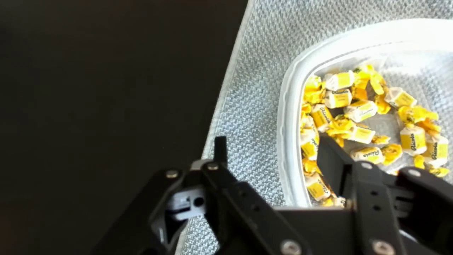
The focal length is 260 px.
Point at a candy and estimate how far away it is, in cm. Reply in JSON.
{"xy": [411, 134], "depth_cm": 21.5}
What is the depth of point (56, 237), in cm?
24.6
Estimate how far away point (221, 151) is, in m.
0.147
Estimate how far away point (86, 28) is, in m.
0.244
